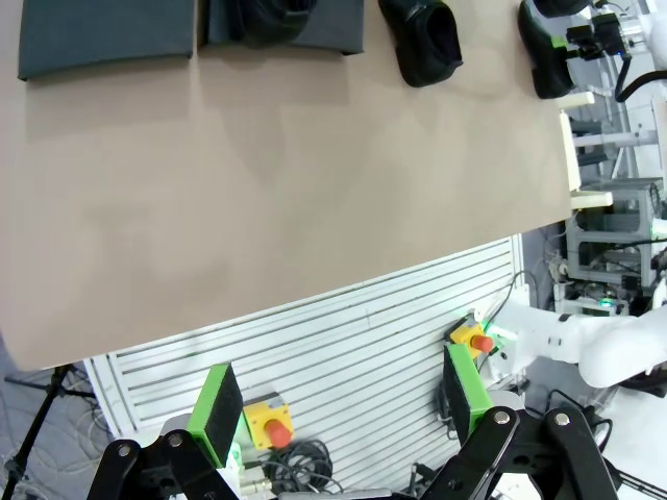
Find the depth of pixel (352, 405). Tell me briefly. Seen from the camera, pixel (352, 405) lies at a depth of 0.747 meters.
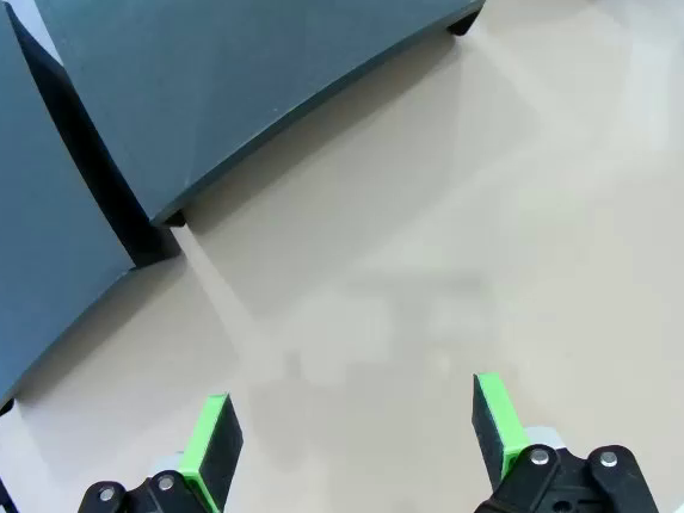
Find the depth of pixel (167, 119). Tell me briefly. Seen from the camera, pixel (167, 119) lies at a depth of 0.205 meters.
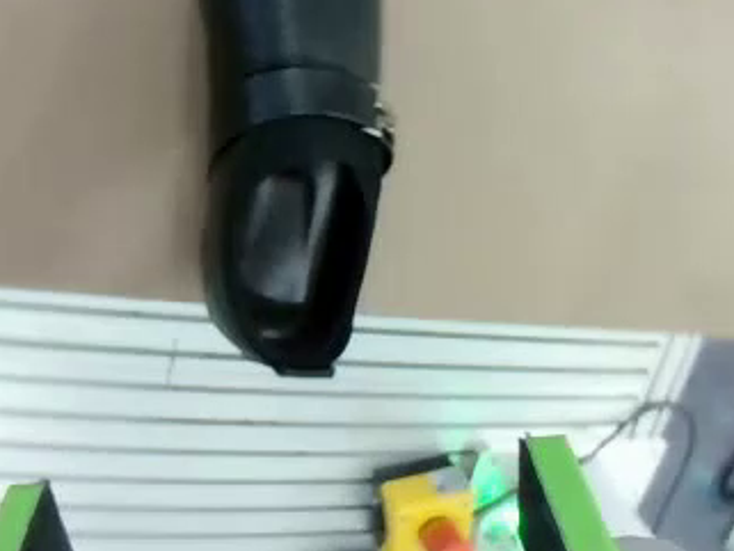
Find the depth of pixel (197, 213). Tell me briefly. Seen from the camera, pixel (197, 213) lies at a depth of 0.412 meters.
